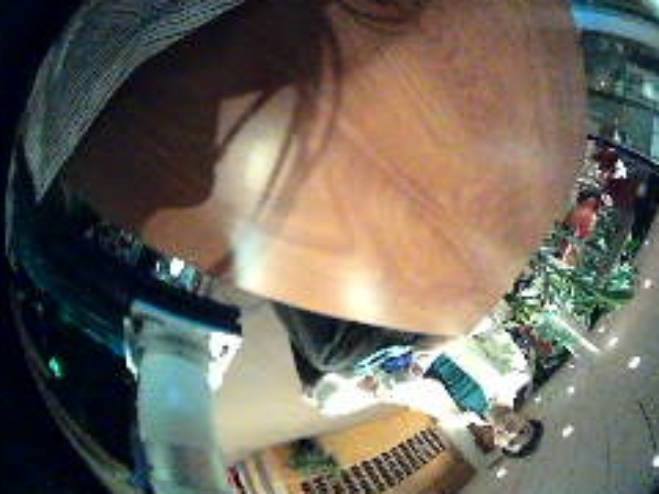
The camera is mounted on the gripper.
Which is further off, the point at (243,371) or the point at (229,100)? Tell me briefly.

I think the point at (243,371).

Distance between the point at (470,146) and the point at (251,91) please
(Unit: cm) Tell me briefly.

16.1 centimetres or so.

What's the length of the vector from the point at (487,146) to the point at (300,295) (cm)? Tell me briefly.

Around 20.3 centimetres, point to point.

